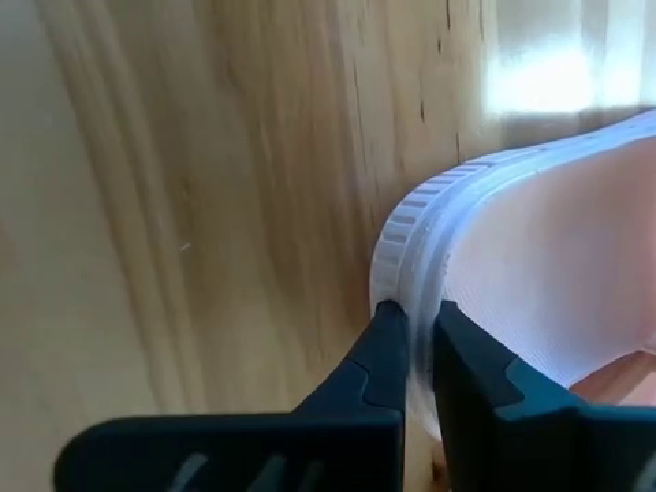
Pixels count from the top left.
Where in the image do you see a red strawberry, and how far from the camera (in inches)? Not visible.
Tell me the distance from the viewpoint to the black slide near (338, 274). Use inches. Not in the image.
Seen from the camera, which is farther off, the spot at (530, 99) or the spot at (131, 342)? The spot at (530, 99).
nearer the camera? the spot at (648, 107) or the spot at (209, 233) The spot at (209, 233).
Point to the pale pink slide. (577, 260)
